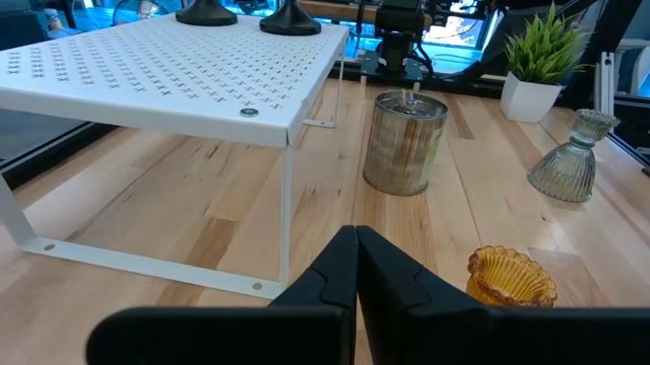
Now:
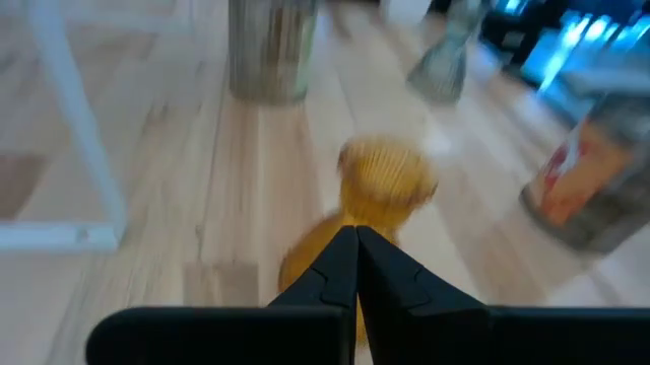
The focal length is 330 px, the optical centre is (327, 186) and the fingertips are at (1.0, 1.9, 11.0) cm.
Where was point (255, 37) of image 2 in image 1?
[390, 142]
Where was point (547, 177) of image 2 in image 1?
out of view
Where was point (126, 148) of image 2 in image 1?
[286, 222]
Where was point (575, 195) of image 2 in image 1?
out of view
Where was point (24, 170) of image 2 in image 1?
[221, 232]
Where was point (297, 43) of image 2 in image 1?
[425, 148]
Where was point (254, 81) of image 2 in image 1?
[385, 176]
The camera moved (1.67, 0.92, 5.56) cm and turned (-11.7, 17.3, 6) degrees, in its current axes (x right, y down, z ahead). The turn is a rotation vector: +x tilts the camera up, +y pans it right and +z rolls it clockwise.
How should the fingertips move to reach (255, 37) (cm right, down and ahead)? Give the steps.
Same point in image 1: (390, 142)
Lens distortion: small
With the camera's turn undone = (390, 142) rotated by (11.7, -17.3, -6) degrees = (281, 69)
Shift in y = 69 - 37 = 32 px
Pixels from centre = 69 - 186 = -117 px
Depth = (focal length · move down - pixels from centre · move ahead) / shift = (330 · 0.92 - (-117) · 5.56) / 32 = (303.6 - (-650.52)) / 32 = 954.12 / 32 = 29.8 cm
Right of the camera ≈ -6.6 cm
Down from the camera ≈ -13.6 cm
Offset = (right, down, depth) - fingertips = (-6.6, -13.6, 29.8) - (1.0, 1.9, 11.0) = (-7.6, -15.5, 18.8) cm
Between the fingers? no
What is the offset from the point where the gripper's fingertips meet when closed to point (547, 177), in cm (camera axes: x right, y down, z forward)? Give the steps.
Same point in image 1: out of view, so can't triangulate
Depth ≈ 27.0 cm
Right of the camera ≈ 18.3 cm
Down from the camera ≈ -0.7 cm
Offset = (right, down, depth) - fingertips = (18.3, -0.7, 27.0) - (1.0, 1.9, 11.0) = (17.3, -2.6, 16.0) cm
Between the fingers? no
